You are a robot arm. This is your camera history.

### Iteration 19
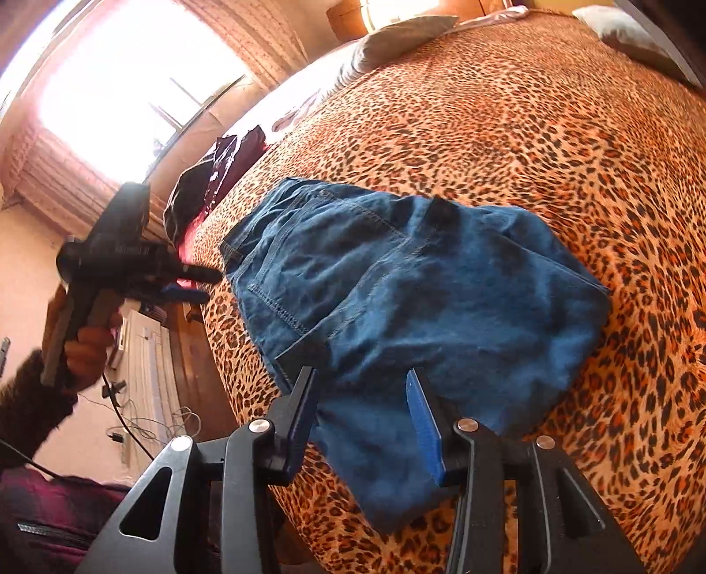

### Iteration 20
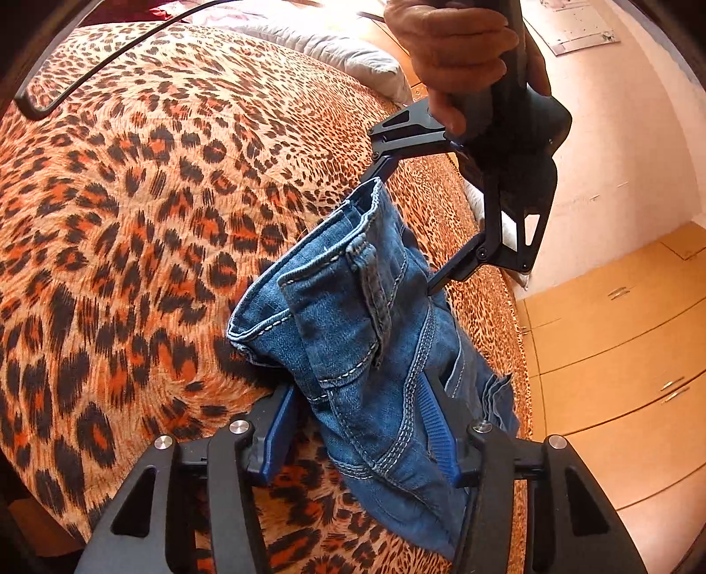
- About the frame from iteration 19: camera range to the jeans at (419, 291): 20.2 cm.
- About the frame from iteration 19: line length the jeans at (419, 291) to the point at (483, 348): 6.5 cm.
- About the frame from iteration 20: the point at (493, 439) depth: 7.5 cm.
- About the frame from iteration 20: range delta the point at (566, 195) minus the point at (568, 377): 31.6 cm.
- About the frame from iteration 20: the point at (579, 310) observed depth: 127.4 cm.
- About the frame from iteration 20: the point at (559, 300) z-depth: 148.2 cm.
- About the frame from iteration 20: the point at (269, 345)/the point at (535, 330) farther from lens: The point at (535, 330).
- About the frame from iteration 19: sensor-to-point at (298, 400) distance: 9.3 cm.
